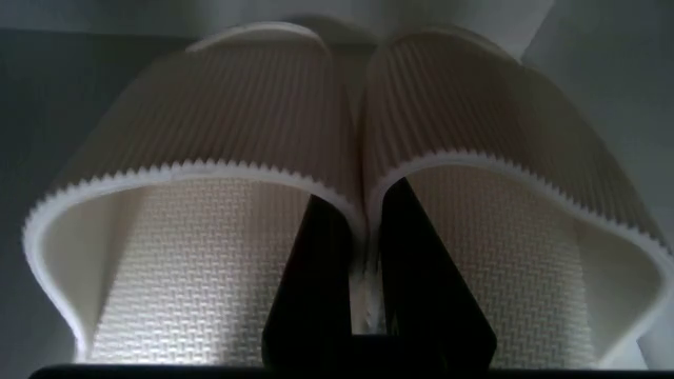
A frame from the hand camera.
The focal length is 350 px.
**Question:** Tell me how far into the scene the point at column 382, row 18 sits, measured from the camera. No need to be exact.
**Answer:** 235 millimetres

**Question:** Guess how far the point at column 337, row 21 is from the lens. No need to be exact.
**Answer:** 239 millimetres

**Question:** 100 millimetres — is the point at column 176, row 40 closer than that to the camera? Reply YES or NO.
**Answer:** NO

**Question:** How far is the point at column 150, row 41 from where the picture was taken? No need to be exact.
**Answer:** 250 millimetres

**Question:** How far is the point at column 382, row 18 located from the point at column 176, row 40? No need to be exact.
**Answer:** 150 millimetres

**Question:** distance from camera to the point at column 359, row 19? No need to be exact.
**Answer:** 237 millimetres

